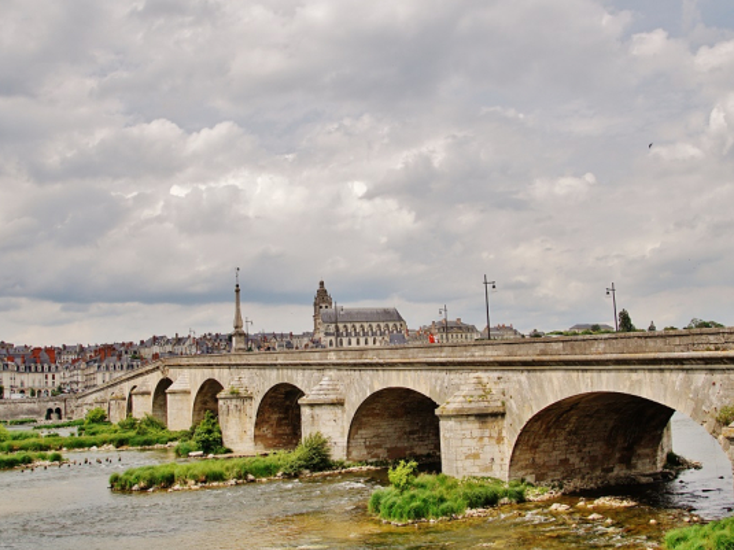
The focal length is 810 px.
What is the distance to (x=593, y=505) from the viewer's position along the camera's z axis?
21.6 metres

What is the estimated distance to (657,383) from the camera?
17.6 metres

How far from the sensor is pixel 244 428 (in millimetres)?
43132

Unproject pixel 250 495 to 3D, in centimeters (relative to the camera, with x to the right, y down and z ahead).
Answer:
(-411, 778, 2849)

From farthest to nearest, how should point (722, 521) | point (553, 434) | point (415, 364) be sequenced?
point (415, 364) → point (553, 434) → point (722, 521)

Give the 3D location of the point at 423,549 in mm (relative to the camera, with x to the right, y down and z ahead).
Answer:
(1281, 6267, 18549)

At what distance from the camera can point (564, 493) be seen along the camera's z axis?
23.1 meters

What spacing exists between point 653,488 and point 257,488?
13909 millimetres

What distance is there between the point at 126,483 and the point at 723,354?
78.7 ft

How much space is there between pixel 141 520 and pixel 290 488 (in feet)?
18.6

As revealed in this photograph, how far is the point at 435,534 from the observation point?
20.0 metres

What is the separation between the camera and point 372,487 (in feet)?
91.7

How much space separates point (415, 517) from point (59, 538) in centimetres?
1047

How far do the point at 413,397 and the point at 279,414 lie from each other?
1399 cm

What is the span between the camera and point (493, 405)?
22562 mm

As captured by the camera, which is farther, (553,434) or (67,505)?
(67,505)

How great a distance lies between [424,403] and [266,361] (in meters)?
12.2

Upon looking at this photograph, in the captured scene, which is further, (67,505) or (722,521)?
(67,505)

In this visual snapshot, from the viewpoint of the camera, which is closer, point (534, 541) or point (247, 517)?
point (534, 541)

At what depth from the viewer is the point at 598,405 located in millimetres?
21871

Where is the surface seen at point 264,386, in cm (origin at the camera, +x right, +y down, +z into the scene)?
(-536, 580, 4210)

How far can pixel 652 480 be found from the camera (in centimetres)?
2539

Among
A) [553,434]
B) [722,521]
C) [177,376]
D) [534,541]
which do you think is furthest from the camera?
[177,376]
